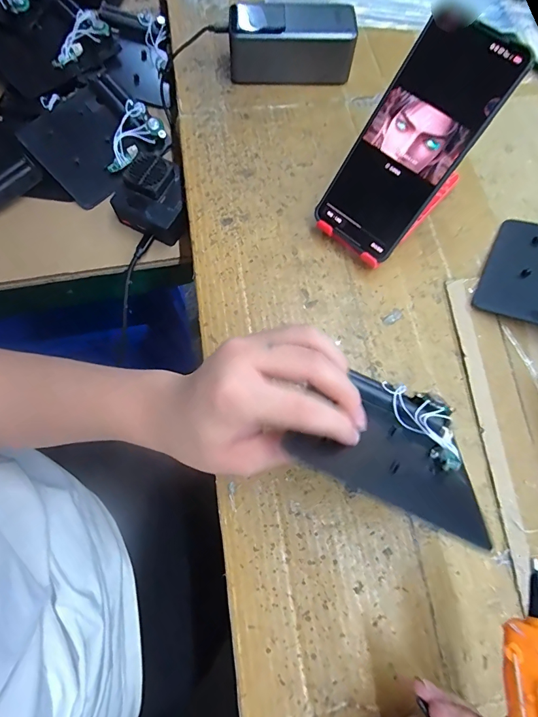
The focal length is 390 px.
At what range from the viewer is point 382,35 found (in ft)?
1.528

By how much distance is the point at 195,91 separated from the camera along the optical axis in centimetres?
42.3

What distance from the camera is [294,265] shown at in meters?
0.350

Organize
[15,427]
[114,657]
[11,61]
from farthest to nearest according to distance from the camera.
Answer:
[11,61] > [114,657] > [15,427]

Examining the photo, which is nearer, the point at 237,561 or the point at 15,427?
the point at 237,561

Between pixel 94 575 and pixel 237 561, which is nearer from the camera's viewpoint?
pixel 237 561

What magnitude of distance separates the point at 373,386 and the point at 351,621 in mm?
158

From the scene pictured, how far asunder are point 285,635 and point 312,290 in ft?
0.853

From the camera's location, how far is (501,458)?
294 mm

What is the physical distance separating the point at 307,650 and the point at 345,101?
50.4 centimetres

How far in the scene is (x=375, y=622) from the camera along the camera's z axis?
25.6 centimetres

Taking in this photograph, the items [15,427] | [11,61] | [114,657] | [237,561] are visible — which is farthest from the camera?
[11,61]

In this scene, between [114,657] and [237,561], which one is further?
[114,657]

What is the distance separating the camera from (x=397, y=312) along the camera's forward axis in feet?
1.103

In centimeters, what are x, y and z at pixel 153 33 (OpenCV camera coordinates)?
(-14.8, -41.5, 49.3)

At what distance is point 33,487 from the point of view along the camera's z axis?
34.1 cm

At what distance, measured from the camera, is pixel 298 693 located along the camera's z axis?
24.3 centimetres

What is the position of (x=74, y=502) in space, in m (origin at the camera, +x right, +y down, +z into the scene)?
(-0.186, 0.138, 0.364)

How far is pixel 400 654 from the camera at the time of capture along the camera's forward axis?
25.1 cm

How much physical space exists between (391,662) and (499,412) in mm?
192

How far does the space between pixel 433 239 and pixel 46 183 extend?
16.39 inches

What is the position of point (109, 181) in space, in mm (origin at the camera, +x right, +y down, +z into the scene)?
(-182, -202, 437)

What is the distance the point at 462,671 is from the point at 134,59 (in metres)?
0.691
